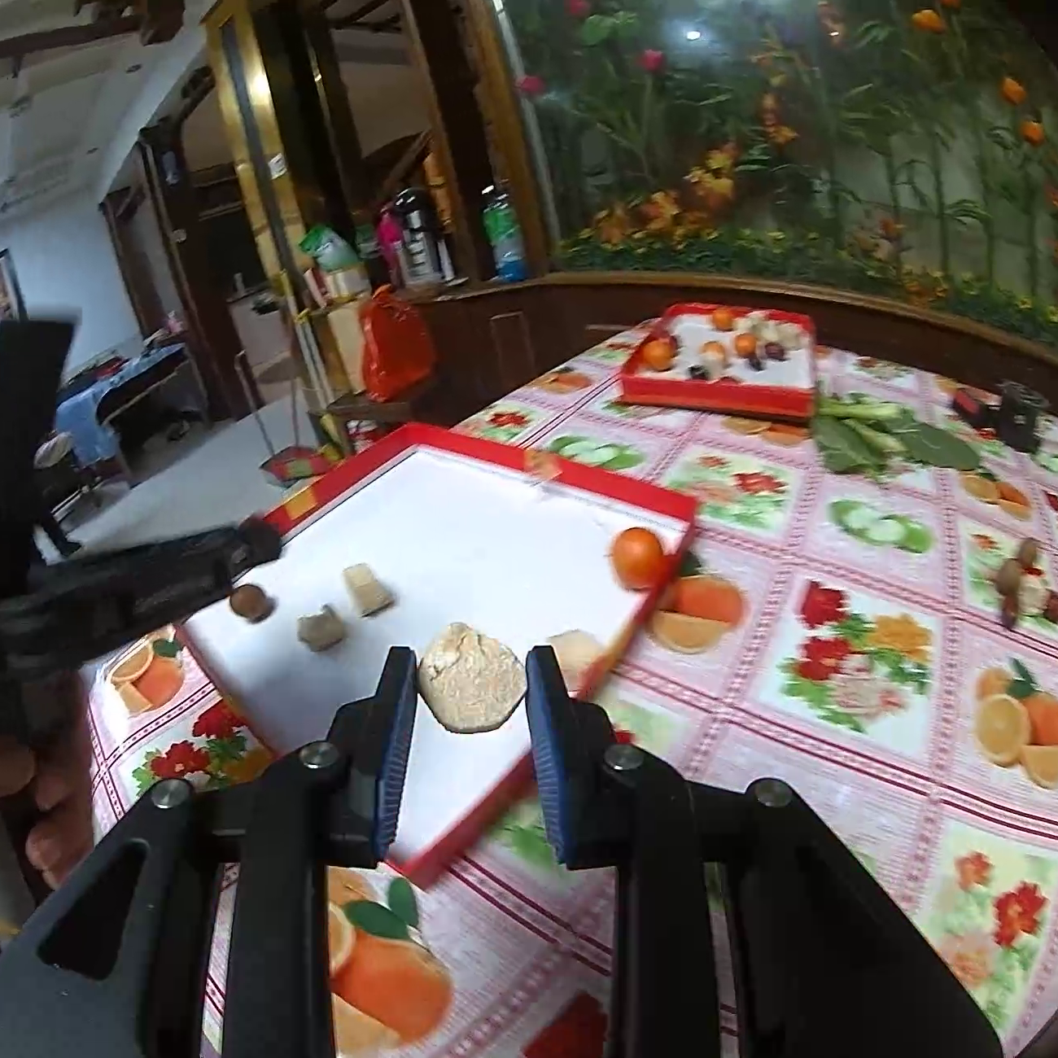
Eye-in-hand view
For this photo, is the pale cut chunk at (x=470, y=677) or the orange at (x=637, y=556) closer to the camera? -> I'd say the pale cut chunk.
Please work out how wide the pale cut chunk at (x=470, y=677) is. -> Roughly 26 millimetres.
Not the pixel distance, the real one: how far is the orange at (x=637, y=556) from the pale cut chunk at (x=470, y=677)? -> Just about 164 millimetres.
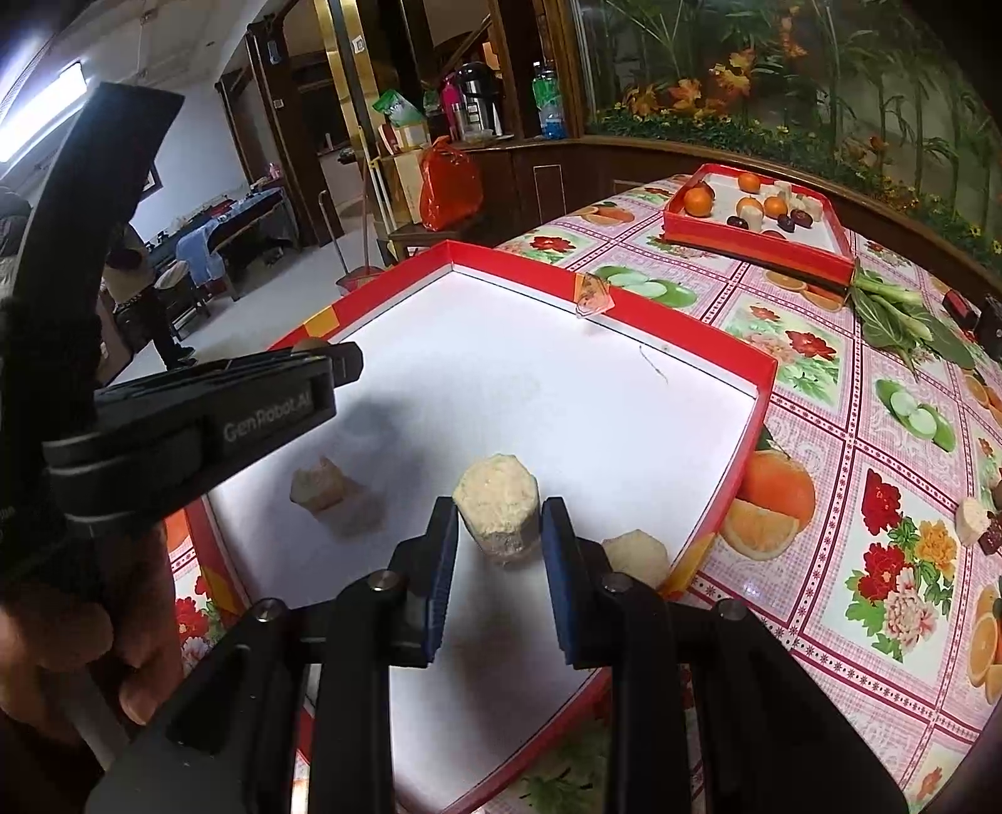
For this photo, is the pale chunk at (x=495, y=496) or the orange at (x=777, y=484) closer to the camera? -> I'd say the pale chunk.
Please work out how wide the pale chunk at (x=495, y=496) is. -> Roughly 24 millimetres.
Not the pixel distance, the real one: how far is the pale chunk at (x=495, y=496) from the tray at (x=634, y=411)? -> Just about 105 millimetres.
